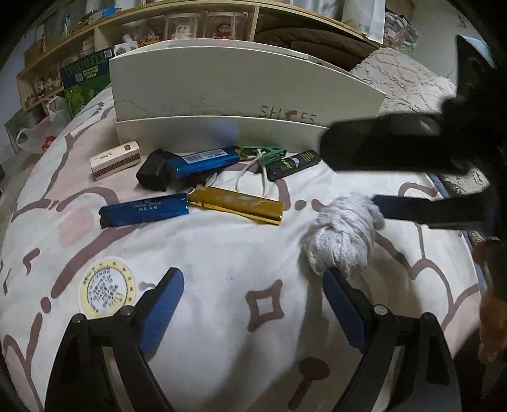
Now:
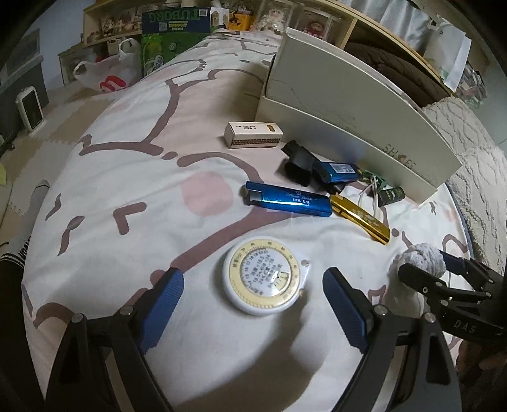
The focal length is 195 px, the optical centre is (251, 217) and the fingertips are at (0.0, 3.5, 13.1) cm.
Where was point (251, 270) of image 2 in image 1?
[93, 288]
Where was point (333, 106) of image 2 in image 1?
[176, 98]
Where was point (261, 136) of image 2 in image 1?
[117, 159]
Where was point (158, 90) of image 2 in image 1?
[59, 146]
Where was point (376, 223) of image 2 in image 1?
[256, 203]
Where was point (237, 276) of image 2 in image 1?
[84, 292]
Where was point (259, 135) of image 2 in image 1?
[114, 159]
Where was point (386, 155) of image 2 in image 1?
[267, 120]
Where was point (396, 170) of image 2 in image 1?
[291, 131]
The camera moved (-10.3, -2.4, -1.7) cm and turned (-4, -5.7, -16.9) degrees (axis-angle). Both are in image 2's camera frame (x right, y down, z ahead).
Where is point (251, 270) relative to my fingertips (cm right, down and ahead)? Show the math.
In image 1: (93, 288)
Lens distortion: too large to triangulate
Depth by eye ≈ 11.5 cm
Right of the camera = (x - centre x) × depth / focal length = (251 - 251) × 11.5 / 195 = 0.0 cm
Down from the camera = (y - centre y) × depth / focal length = (270 - 217) × 11.5 / 195 = 3.1 cm
From the fingertips = (right, down, depth) - fingertips = (0.0, 3.1, 11.5) - (0.0, 3.5, 13.1) = (0.0, -0.4, -1.6) cm
Between the fingers? yes
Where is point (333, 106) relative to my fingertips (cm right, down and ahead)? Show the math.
In image 1: (176, 98)
Lens distortion: too large to triangulate
Depth by eye ≈ 16.1 cm
Right of the camera ≈ 8.3 cm
Down from the camera ≈ -11.1 cm
From the fingertips = (right, down, depth) - fingertips = (8.3, -11.1, 16.1) - (0.0, 3.5, 13.1) = (8.3, -14.6, 3.0) cm
Between the fingers? no
